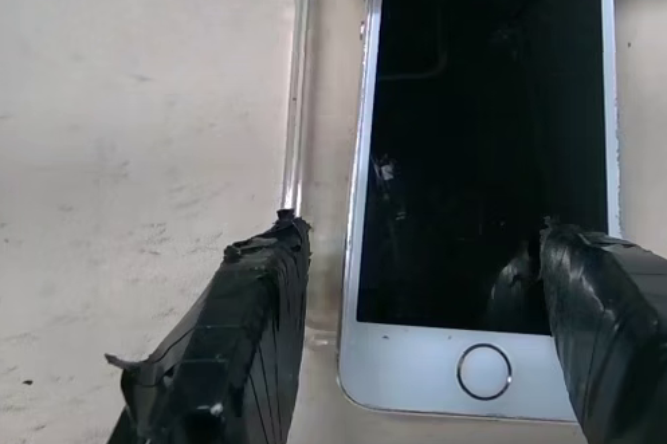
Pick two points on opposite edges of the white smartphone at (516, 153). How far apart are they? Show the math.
Real size ≈ 5.4 cm
Opposite edges: (357, 141), (616, 162)
Apparent size = √((616 − 357)² + (162 − 141)²) = 260 px
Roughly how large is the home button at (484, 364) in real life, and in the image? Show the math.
Real size ≈ 1.0 cm
Opposite edges: (484, 344), (484, 400)
Apparent size = 400 − 344 = 56 px
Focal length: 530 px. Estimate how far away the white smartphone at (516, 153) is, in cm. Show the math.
Distance = focal length × real size ÷ apparent size = 530 × 5.4 ÷ 260 = 11.0 cm
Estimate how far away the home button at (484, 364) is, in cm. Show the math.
Distance = focal length × real size ÷ apparent size = 530 × 1.0 ÷ 56 = 9.5 cm
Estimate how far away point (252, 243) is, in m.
0.095
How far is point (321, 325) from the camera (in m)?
0.115
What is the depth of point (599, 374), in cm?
7.6
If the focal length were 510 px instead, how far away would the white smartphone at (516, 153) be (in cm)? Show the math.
Distance = focal length × real size ÷ apparent size = 510 × 5.4 ÷ 260 = 10.6 cm
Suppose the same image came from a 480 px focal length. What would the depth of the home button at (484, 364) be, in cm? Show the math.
Distance = focal length × real size ÷ apparent size = 480 × 1.0 ÷ 56 = 8.6 cm
